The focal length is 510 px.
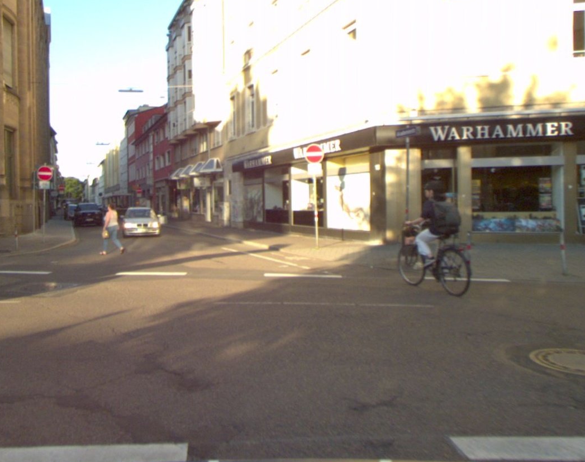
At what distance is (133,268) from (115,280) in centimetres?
190

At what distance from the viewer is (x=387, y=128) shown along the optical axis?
52.4 feet

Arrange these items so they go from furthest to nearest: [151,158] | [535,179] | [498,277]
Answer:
[151,158] > [535,179] > [498,277]

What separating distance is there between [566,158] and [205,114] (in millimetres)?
24481

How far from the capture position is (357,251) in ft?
52.9

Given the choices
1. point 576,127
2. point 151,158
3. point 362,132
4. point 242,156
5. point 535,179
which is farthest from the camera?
point 151,158

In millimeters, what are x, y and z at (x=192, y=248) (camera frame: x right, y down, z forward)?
(-3795, 604, 17993)

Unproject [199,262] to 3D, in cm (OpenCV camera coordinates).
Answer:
(-258, 81, 1315)

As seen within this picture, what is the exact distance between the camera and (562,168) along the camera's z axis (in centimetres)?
1559

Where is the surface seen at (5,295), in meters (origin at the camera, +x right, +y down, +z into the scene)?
(-5.10, 1.14, 8.28)

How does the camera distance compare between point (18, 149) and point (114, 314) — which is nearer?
point (114, 314)

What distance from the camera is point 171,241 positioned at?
21.0m

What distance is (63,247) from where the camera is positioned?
1906cm

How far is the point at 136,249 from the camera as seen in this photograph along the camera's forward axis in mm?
17563

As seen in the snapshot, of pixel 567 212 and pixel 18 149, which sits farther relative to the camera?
pixel 18 149

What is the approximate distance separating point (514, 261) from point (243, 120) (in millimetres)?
17948

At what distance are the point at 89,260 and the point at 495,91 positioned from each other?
1269 centimetres

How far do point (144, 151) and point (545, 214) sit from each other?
51626mm

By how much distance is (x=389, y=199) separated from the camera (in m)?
16.1

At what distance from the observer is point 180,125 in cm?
3960

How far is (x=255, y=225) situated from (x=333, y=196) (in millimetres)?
8264

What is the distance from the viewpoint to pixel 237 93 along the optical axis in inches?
1130

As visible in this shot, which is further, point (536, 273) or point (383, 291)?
point (536, 273)
